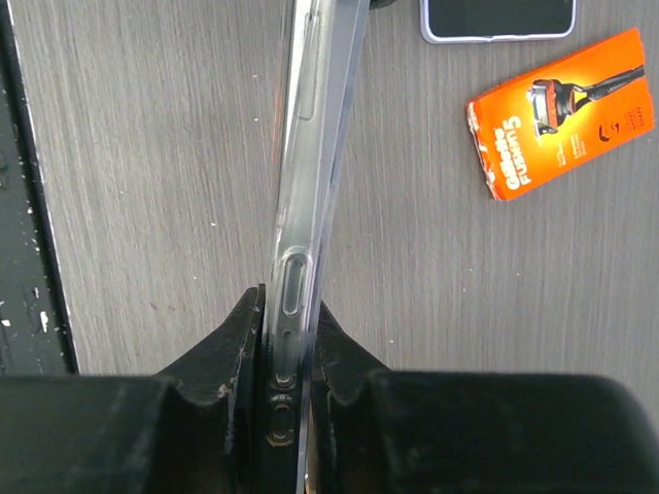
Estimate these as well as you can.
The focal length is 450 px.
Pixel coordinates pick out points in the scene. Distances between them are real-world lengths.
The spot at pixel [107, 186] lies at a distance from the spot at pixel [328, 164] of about 31.2 centimetres.
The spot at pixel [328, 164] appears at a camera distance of 9.0 centimetres.
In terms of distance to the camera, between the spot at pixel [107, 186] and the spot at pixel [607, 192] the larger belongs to the spot at pixel [607, 192].
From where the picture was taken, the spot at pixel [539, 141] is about 43.0 centimetres away.
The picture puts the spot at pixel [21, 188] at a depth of 32.4 centimetres.
